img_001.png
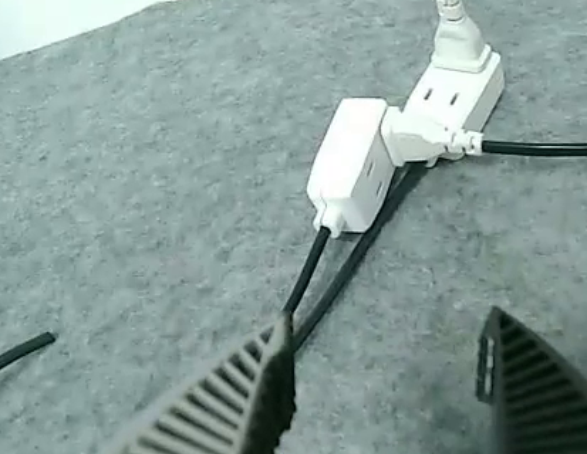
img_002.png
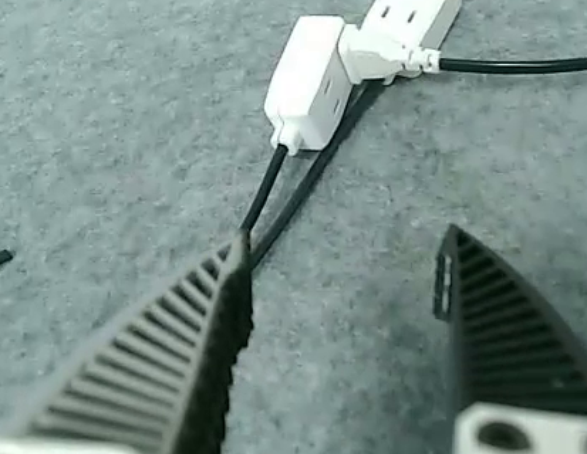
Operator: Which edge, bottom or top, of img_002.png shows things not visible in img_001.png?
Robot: bottom
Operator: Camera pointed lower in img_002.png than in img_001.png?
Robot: yes
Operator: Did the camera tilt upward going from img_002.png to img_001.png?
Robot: yes
